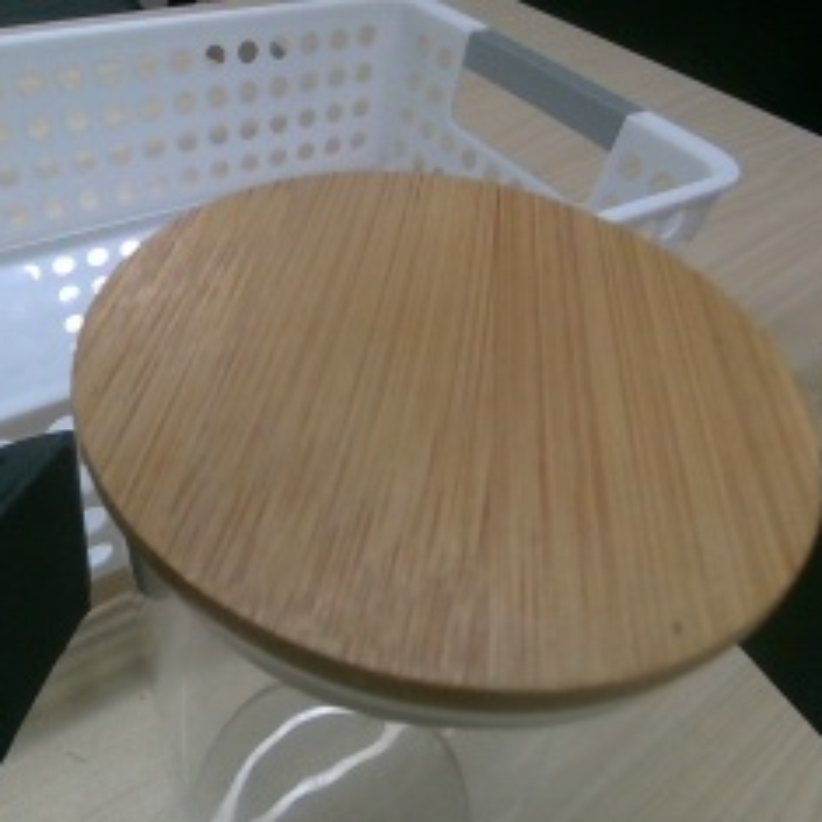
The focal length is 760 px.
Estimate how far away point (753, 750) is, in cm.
17.6
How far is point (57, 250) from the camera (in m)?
0.291
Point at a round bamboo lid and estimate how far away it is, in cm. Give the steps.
Position in the image: (445, 435)
Endpoints: (75, 378), (820, 502)
Size in pixels = sqrt((820 - 75)**2 + (502 - 378)**2) = 755 px
Real size ~ 5.5 cm
Distance = focal length * real size / size in pixels = 760 * 5.5 / 755 = 5.5 cm
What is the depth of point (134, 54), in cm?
26.9
